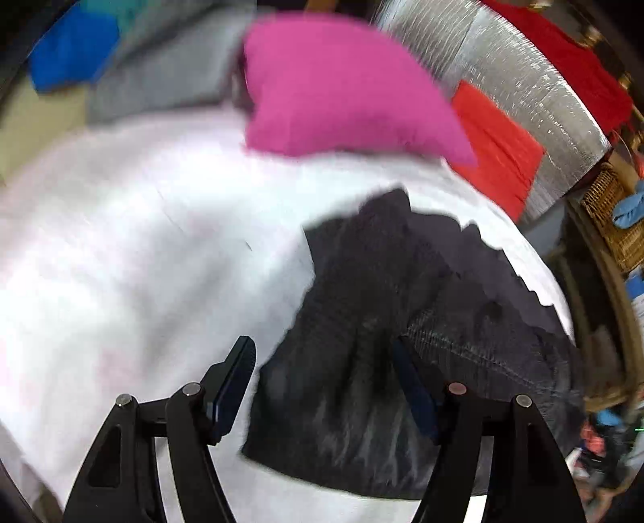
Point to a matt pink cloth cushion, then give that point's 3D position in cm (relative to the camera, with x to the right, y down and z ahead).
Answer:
(342, 89), at (2.9, -25.8, 26.9)

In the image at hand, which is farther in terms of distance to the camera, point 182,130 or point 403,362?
point 182,130

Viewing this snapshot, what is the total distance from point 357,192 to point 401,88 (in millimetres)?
210

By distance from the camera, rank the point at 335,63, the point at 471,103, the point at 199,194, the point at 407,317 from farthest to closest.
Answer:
the point at 471,103, the point at 335,63, the point at 199,194, the point at 407,317

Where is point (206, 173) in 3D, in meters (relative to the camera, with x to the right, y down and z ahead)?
(-0.129, -0.114, 0.238)

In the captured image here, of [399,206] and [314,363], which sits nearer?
[314,363]

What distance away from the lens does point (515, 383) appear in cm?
15.2

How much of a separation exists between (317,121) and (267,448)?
0.342 meters

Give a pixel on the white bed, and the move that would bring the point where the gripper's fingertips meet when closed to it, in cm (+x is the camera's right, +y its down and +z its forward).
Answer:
(141,250), offset (-15.4, -5.7, 4.0)

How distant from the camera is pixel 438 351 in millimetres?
151

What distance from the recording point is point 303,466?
99 millimetres

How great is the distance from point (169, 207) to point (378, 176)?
0.945 ft

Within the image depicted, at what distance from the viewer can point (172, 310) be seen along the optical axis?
156mm

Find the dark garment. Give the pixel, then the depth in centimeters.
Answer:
(403,322), 15.5 centimeters

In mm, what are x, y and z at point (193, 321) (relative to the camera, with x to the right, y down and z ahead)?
(-92, 33, 158)

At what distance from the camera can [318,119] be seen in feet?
0.912

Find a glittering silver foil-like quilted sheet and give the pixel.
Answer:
[523,73]

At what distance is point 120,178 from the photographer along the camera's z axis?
19.9 centimetres

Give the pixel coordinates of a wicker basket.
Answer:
[608,207]

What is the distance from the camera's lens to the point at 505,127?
56.7 centimetres

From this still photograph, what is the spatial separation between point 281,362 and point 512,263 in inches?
20.55

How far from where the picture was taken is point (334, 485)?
0.316 ft
